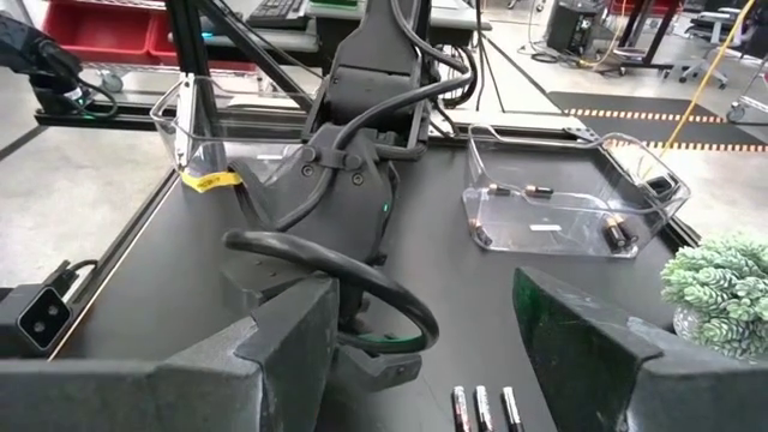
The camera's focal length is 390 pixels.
Centering the claw on the Duracell battery at (462, 415) means moving it 49 mm to the right and 211 mm down.
